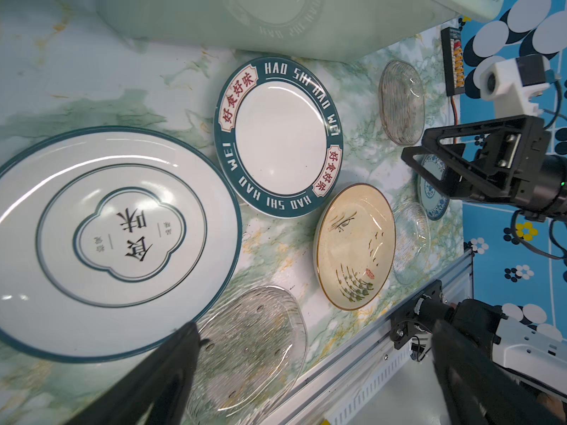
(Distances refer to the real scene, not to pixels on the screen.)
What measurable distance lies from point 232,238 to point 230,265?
0.027m

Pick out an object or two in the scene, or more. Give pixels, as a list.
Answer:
- smoky glass plate (400, 102)

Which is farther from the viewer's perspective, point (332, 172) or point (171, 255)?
point (332, 172)

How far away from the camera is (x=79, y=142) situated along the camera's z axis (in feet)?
0.655

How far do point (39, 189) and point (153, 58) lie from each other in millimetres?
134

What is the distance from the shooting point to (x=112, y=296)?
0.758 ft

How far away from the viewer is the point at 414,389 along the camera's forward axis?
51.5 centimetres

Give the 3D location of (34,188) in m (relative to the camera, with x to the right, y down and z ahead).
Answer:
(-0.175, -0.017, 0.196)

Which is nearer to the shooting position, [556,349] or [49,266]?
[49,266]

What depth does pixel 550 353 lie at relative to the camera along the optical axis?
0.326 meters

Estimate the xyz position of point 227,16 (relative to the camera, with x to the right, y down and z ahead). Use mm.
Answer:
(-45, -151, 194)

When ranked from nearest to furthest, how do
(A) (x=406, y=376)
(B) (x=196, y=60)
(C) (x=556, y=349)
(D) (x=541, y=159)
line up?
(D) (x=541, y=159)
(B) (x=196, y=60)
(C) (x=556, y=349)
(A) (x=406, y=376)

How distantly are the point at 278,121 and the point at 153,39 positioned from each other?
13.8cm

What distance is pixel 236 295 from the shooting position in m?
0.292

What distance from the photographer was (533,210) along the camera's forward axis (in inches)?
8.38

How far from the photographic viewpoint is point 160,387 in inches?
3.27

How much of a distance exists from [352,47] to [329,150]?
0.415 ft

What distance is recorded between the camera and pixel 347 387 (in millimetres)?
399
